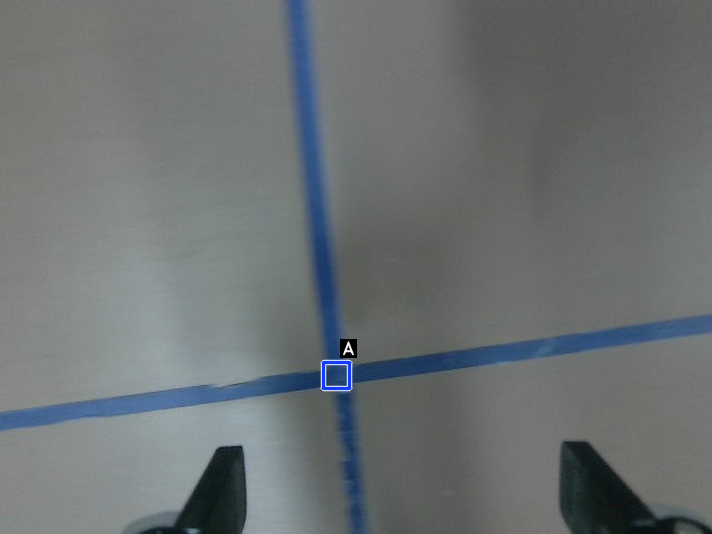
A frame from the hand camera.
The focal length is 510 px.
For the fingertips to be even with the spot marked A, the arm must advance four inches.
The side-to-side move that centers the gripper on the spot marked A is one inch left.
